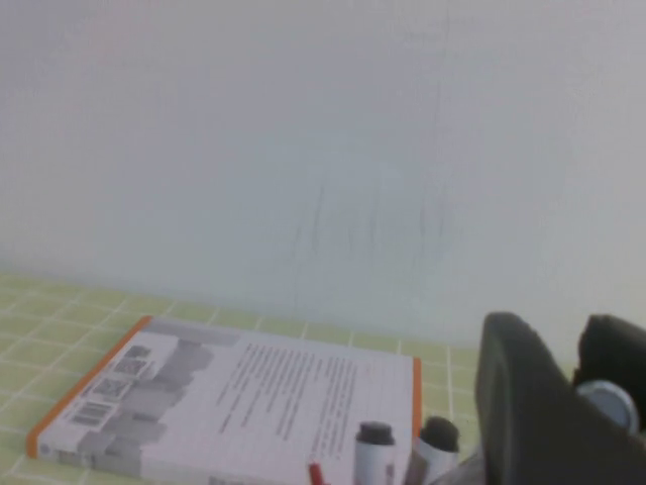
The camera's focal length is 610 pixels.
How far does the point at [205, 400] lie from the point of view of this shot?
Estimated at 45.6 centimeters.
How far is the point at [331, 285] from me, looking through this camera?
Looks like 61.2 centimeters.
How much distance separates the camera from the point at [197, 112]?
That's 58.0 centimeters.
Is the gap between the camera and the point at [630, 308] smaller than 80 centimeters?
yes
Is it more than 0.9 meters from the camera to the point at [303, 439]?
no
